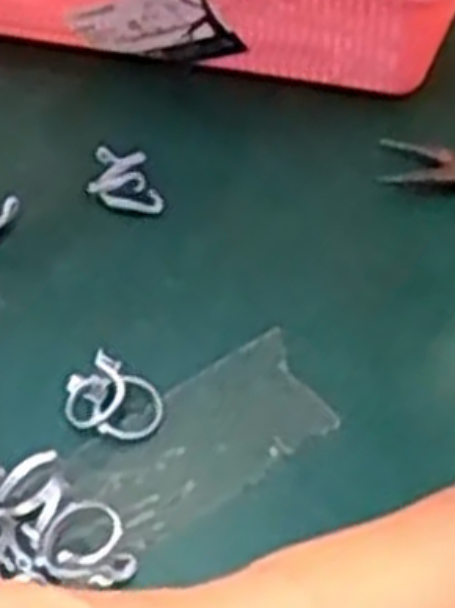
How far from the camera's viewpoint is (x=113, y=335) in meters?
0.403

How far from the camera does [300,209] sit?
449 millimetres

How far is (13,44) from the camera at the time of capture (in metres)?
0.513

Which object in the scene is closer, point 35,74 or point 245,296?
point 245,296

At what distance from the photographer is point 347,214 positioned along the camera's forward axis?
44.8 centimetres

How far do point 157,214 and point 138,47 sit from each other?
0.083 metres

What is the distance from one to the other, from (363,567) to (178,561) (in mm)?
99

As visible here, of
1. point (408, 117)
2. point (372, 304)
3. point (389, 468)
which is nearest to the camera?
point (389, 468)

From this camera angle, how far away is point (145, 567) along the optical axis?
1.128ft

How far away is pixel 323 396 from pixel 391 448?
0.091 ft

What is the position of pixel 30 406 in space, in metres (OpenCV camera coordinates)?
(-0.063, 0.032, 0.382)

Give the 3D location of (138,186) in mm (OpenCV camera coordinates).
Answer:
(-32, -43, 440)

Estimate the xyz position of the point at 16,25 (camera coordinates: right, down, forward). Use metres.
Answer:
(-0.088, -0.115, 0.496)

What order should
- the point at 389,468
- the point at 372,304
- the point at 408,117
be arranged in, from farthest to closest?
the point at 408,117, the point at 372,304, the point at 389,468

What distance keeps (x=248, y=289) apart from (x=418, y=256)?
0.199 feet

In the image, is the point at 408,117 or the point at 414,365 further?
the point at 408,117

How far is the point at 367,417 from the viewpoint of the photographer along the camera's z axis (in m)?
0.383

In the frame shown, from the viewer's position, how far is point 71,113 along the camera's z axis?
1.565ft

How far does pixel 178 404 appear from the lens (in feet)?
1.263

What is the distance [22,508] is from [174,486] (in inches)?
1.81

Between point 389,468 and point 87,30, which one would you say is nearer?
point 389,468

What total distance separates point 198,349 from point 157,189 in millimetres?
74

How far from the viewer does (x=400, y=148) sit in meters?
0.460
